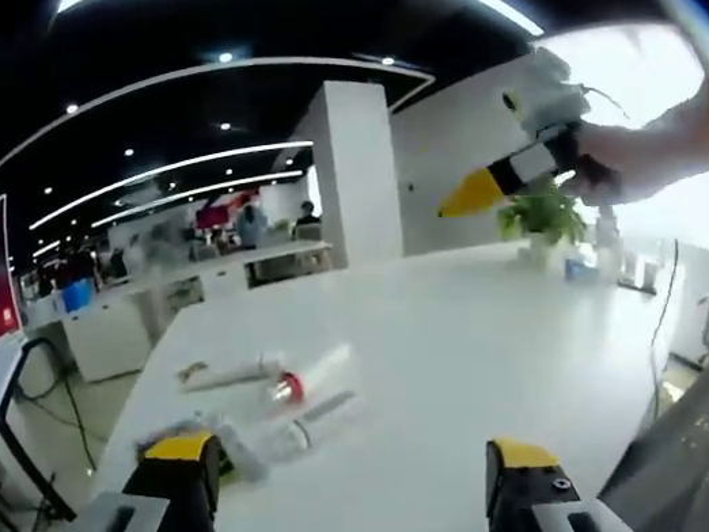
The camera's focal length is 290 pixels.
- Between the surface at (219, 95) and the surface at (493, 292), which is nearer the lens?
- the surface at (493, 292)
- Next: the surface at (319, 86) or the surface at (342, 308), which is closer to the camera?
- the surface at (342, 308)
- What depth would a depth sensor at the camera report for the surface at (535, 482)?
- approximately 0.06 m
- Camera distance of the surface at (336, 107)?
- approximately 2.60 m
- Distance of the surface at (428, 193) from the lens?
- approximately 3.40 m
